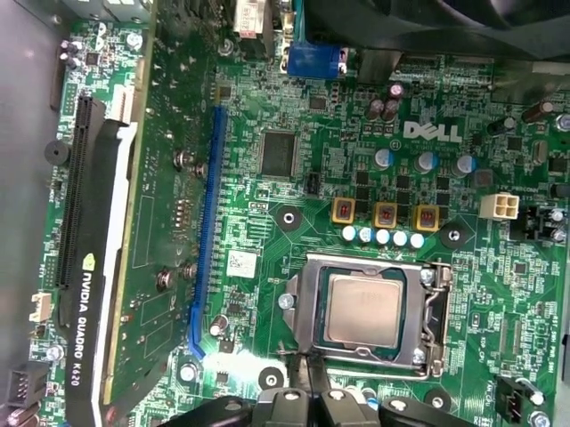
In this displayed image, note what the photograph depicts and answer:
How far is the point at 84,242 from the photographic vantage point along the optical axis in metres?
0.097

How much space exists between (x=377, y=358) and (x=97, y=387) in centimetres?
11.1

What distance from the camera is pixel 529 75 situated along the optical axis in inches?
5.57

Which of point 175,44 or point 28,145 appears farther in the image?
point 28,145

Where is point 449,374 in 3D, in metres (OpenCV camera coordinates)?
(0.074, 0.070, 0.157)

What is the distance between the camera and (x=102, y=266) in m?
0.097

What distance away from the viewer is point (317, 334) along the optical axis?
15.8 centimetres

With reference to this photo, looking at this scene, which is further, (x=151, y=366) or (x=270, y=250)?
(x=270, y=250)

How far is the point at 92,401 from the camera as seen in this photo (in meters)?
0.096

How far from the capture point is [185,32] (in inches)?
4.56

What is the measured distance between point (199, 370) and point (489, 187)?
0.158 metres

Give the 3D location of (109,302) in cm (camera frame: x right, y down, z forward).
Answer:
(-4.8, 2.3, 9.6)

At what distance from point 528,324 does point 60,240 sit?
0.221 m

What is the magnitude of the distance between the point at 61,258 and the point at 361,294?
13.7 centimetres

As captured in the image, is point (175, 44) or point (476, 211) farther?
point (476, 211)

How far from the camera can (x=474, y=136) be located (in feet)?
0.522

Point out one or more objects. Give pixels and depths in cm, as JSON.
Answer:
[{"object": "green motherboard", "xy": [293, 116], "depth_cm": 16.6}, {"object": "graphics card", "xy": [98, 267], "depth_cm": 9.7}, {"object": "cpu", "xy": [363, 309], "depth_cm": 15.6}]

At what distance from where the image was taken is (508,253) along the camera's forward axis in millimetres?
157
